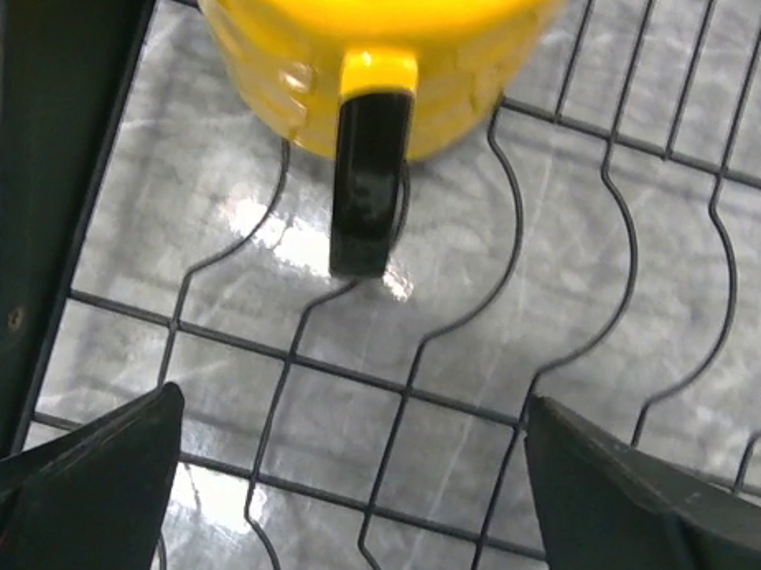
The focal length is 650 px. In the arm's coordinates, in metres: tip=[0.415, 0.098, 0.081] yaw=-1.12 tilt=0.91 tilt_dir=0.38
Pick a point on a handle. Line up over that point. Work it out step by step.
Handle: at (379, 79)
Going straight down, the gripper lands at: (341, 393)
Error right in the image ≈ 0.003 m
Error up in the image ≈ 0.062 m
Image right, in the arm's axes = (cos(yaw), sin(yaw)) = (cos(-1.12), sin(-1.12)) = (0.436, -0.900)
Image up, in the arm's axes = (-sin(yaw), cos(yaw)) = (0.900, 0.436)
Move = error right × image right + error up × image up = 0.003 × (0.436, -0.900) + 0.062 × (0.900, 0.436) = (0.057, 0.024) m
New position = tip + move = (0.415, 0.098) + (0.057, 0.024) = (0.472, 0.122) m
Length of the move = √(0.057² + 0.024²) = 0.062 m
Lined up before moving (within 0.02 m)? 0.062 ≥ 0.02, so no
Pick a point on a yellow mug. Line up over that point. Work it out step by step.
Yellow mug: at (371, 46)
Going straight down, the gripper lands at: (341, 393)
Error right in the image ≈ 0.001 m
Error up in the image ≈ 0.066 m
Image right, in the arm's axes = (cos(yaw), sin(yaw)) = (cos(-1.12), sin(-1.12)) = (0.436, -0.900)
Image up, in the arm's axes = (-sin(yaw), cos(yaw)) = (0.900, 0.436)
Move = error right × image right + error up × image up = 0.001 × (0.436, -0.900) + 0.066 × (0.900, 0.436) = (0.060, 0.028) m
New position = tip + move = (0.415, 0.098) + (0.060, 0.028) = (0.475, 0.126) m
Length of the move = √(0.060² + 0.028²) = 0.066 m
Lined up before moving (within 0.02 m)? 0.066 ≥ 0.02, so no
